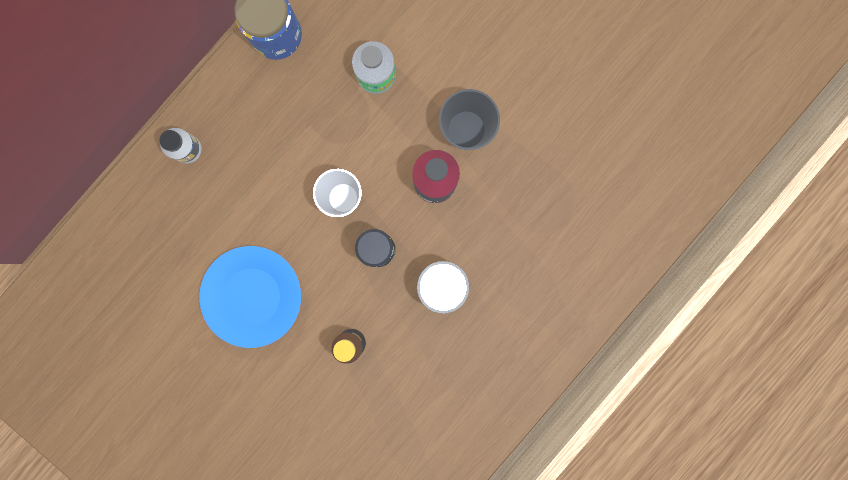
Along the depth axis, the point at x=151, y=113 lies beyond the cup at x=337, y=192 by 74 cm.
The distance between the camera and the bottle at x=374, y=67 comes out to 132 cm.
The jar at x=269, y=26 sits 130 cm from the camera.
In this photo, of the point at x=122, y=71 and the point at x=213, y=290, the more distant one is the point at x=122, y=71.
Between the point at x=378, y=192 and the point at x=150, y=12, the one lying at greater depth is the point at x=150, y=12.
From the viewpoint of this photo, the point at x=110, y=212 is 143 cm away.
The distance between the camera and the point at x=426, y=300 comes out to 132 cm.
